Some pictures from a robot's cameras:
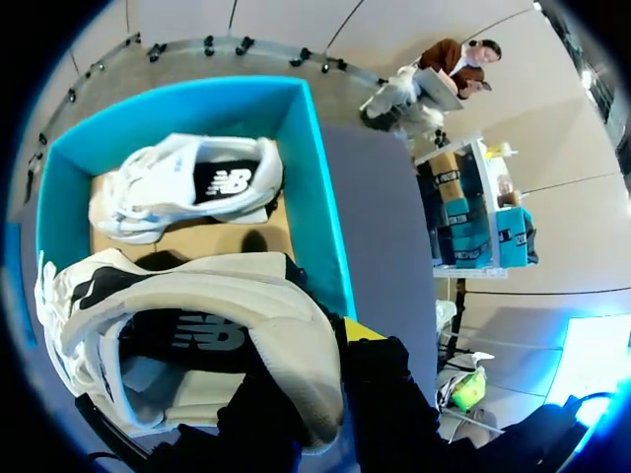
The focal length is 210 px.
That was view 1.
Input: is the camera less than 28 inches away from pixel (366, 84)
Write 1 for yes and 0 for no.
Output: 0
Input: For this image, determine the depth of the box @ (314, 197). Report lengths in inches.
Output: I'd say 8.3 inches.
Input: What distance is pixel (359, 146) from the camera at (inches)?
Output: About 15.1 inches.
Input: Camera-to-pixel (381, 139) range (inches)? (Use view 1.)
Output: About 16.2 inches from the camera.
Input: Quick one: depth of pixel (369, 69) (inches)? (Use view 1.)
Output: I'd estimate 55.0 inches.
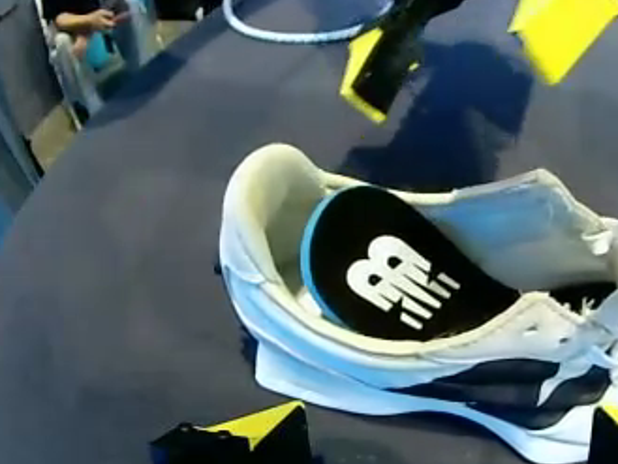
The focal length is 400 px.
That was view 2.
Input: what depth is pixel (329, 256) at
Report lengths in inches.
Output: 5.8 inches, roughly.
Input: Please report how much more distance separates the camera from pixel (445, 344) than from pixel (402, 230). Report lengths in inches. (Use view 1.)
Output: It's 45.3 inches deeper.
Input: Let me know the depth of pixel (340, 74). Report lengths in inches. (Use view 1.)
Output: Roughly 54.3 inches from the viewpoint.
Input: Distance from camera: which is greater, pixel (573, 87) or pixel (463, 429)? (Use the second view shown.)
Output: I'd go with pixel (573, 87).
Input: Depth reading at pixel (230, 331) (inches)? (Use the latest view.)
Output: About 9.0 inches from the camera.
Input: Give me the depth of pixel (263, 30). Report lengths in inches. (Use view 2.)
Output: About 17.7 inches from the camera.
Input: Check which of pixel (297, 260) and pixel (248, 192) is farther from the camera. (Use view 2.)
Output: Pixel (297, 260) lies farther out.
